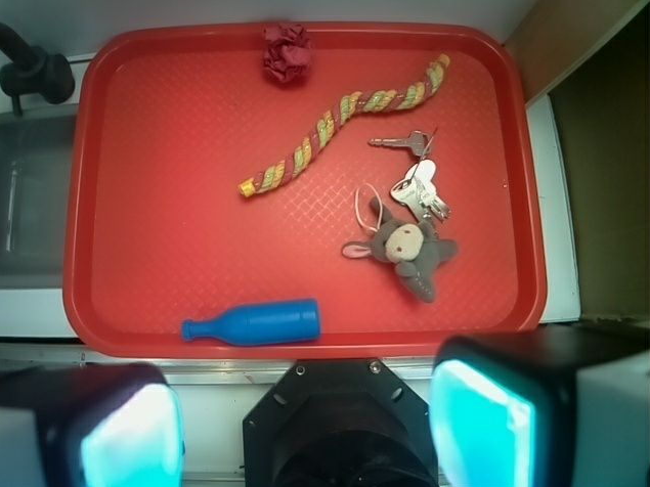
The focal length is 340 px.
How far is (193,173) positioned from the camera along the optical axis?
11.60 inches

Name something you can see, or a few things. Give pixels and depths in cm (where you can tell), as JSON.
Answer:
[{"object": "keys", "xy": [418, 183], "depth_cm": 29.9}, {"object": "red tray", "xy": [274, 255], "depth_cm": 29.0}, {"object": "multicolored rope", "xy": [326, 130]}, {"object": "dark red fabric ball", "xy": [287, 52], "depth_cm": 28.7}, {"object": "blue bottle", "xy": [254, 324], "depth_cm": 25.4}, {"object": "grey plush mouse", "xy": [407, 251], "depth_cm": 26.2}]

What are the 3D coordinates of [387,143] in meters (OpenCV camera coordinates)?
(0.056, -0.089, 0.305)

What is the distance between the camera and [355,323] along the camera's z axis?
28.6 centimetres

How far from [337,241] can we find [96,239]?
0.212 m

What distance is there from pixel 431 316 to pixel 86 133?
345 millimetres

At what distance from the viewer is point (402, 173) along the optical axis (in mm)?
307

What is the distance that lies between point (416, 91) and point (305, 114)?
101 mm

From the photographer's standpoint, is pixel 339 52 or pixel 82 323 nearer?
pixel 82 323

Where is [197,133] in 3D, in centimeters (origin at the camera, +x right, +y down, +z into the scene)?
(-11.6, -10.0, 30.0)

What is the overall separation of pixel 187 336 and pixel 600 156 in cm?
38.4

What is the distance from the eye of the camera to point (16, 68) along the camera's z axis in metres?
0.263

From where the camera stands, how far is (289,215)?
0.295 m

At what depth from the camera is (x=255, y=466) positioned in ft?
0.818

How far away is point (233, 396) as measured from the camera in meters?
0.275

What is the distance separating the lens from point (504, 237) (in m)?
0.306
